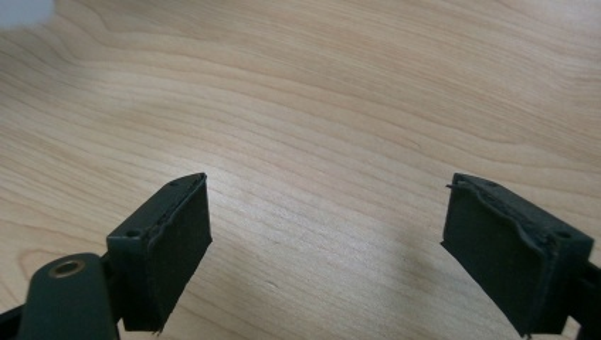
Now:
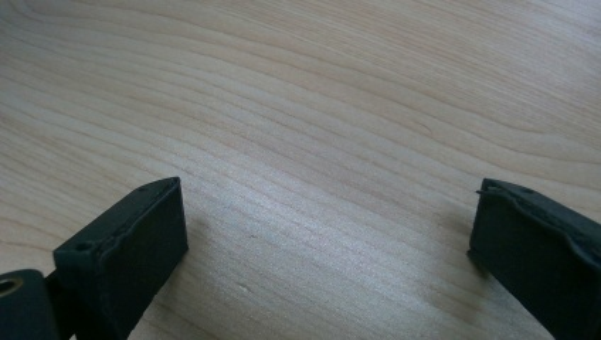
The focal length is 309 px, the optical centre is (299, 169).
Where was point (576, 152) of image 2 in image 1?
[543, 158]
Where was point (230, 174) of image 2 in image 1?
[253, 192]
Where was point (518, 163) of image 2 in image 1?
[494, 171]
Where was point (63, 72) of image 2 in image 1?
[106, 111]
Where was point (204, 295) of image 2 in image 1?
[240, 292]
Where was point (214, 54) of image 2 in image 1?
[232, 88]
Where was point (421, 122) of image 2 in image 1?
[411, 139]
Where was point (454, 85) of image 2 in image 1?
[438, 105]
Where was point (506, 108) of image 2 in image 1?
[484, 123]
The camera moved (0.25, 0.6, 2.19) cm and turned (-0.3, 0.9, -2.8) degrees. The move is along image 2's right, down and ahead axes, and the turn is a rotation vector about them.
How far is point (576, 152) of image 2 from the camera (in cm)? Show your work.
Same point in image 1: (543, 158)
Lens distortion: small
With the camera's turn undone = (543, 158) rotated by (0.3, -0.9, 2.8) degrees = (536, 168)
Parallax in x = 536 - 576 = -40 px
Pixels from centre = 536 - 299 = 237 px
Depth = (focal length * move right - pixels from centre * move ahead) / parallax = (309 * 0.25 - 237 * 2.19) / (-40) = (77.25 - 519.03) / (-40) = -441.78 / (-40) = 11.0 cm
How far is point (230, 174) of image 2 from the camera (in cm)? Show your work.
Same point in image 1: (253, 192)
Lens distortion: small
With the camera's turn undone = (253, 192) rotated by (0.3, -0.9, 2.8) degrees = (247, 188)
Parallax in x = 247 - 230 = 17 px
Pixels from centre = 247 - 299 = -52 px
Depth = (focal length * move right - pixels from centre * move ahead) / parallax = (309 * 0.25 - (-52) * 2.19) / 17 = (77.25 - (-113.88)) / 17 = 191.13 / 17 = 11.2 cm
